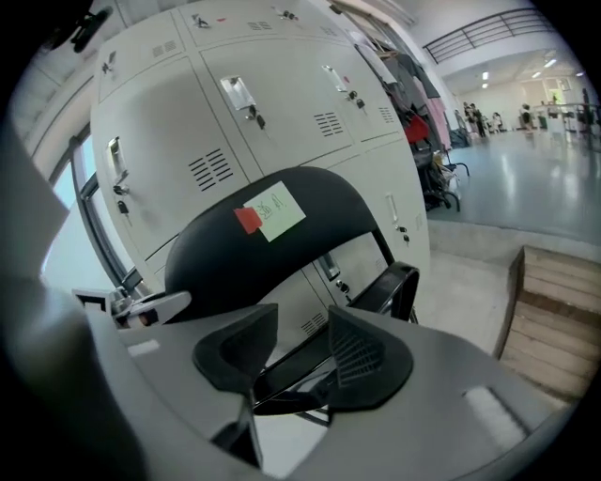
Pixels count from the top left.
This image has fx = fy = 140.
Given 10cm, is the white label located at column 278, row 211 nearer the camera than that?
nope
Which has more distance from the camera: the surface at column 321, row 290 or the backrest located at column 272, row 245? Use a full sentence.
Depth comparison of the backrest located at column 272, row 245 and the surface at column 321, row 290: the farther is the surface at column 321, row 290.
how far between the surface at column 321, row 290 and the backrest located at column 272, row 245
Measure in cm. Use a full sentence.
The Euclidean distance from the surface at column 321, row 290 to the backrest located at column 272, row 245 measures 19.1cm.
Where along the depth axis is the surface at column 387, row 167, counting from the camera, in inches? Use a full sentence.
The camera sees the surface at column 387, row 167 at a depth of 15.2in.
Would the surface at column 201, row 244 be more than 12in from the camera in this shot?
nope
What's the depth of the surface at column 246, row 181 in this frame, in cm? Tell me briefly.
The surface at column 246, row 181 sits 24.3cm from the camera.
